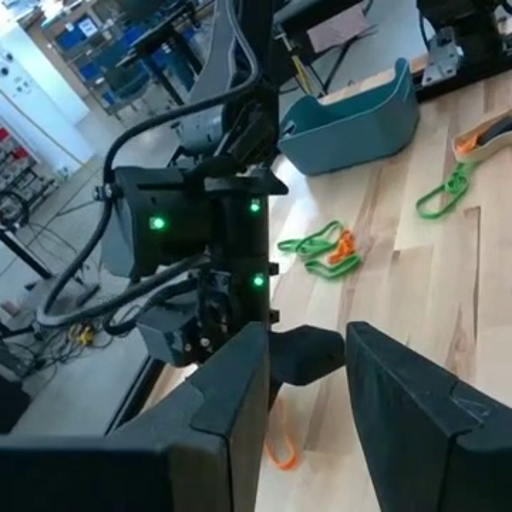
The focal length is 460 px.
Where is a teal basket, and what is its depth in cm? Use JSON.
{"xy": [342, 134], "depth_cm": 61.8}
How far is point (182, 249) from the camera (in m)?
0.338
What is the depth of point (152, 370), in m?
0.552
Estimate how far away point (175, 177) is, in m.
0.335
